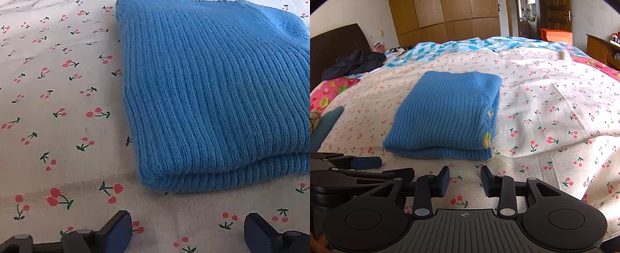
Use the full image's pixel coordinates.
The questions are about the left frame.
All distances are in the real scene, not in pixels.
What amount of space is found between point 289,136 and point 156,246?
0.333ft

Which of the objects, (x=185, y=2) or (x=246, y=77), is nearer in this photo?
(x=246, y=77)

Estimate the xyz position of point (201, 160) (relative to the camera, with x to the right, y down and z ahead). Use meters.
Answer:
(0.025, 0.019, 0.156)

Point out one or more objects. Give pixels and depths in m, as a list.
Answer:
- folded blue ribbed knit sweater [223,91]: 0.177 m

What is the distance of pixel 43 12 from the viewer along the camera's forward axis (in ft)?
1.254

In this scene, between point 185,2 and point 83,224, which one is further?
point 185,2

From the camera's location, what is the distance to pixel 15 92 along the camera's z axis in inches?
9.94

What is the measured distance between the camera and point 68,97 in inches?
9.28

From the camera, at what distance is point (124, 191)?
0.582 feet

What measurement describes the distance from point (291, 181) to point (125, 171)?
0.364 feet

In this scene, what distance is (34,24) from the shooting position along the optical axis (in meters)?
0.371

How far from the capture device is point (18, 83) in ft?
0.861

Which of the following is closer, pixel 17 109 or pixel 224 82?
pixel 224 82

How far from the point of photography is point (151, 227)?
0.160 metres

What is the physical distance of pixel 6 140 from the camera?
206mm

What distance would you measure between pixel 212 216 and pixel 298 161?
6.8 centimetres

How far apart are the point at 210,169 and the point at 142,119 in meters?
0.051

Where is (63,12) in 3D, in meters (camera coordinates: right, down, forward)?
(-0.136, -0.168, 0.385)
